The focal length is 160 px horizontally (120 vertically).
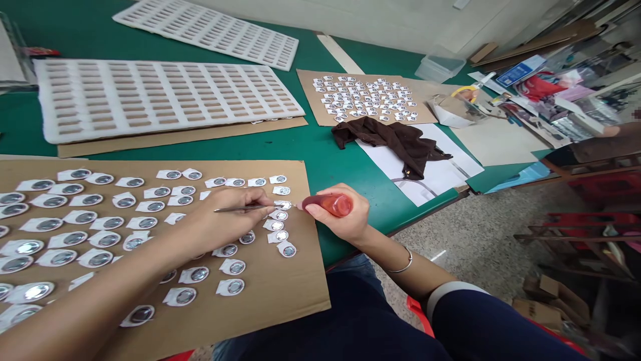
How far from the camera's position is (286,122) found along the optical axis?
384 mm

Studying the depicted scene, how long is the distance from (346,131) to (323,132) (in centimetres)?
6.1

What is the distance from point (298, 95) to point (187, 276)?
1.784 feet

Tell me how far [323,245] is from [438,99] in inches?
30.51

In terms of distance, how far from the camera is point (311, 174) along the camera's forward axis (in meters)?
0.33

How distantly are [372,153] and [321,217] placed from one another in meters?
0.29

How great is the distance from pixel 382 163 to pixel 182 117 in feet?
1.45

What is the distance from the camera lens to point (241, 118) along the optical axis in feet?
1.11

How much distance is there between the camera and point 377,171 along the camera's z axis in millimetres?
377

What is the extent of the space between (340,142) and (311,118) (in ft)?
0.40

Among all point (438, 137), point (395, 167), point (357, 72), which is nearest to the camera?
point (395, 167)

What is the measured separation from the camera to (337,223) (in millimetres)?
201

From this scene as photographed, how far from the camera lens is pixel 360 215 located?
20.6cm

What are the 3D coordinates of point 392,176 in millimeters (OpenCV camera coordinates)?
(161, -6, 382)

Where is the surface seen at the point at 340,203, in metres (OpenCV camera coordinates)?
(0.017, 0.041, 0.190)

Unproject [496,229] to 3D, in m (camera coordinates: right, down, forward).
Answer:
(1.782, 0.713, 1.638)

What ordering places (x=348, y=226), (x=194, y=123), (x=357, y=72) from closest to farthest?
(x=348, y=226) → (x=194, y=123) → (x=357, y=72)

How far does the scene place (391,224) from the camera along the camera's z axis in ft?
1.04

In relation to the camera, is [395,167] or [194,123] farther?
[395,167]

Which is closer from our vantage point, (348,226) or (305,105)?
(348,226)

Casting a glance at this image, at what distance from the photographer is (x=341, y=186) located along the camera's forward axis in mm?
224

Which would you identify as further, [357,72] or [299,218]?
[357,72]

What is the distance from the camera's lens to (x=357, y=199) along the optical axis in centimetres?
20.6
